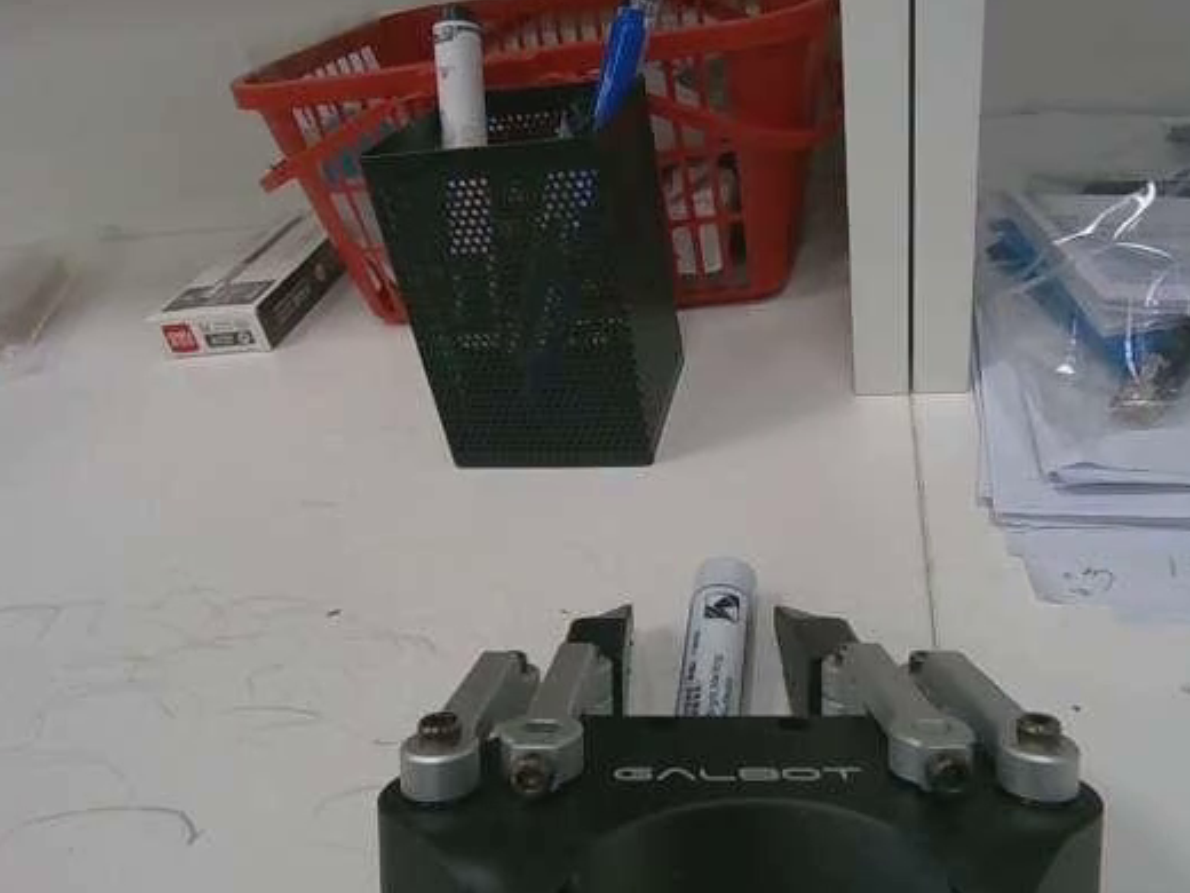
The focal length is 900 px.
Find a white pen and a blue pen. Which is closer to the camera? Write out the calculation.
White pen: at (719, 642), depth ≈ 21.2 cm
Blue pen: at (619, 42), depth ≈ 27.6 cm
Compare the depths: 21.2 < 27.6
Closer to the camera: white pen
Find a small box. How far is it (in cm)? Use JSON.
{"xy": [250, 291], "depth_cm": 43.2}
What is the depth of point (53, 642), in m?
0.271
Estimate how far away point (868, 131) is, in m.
0.266
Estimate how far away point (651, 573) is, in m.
0.257
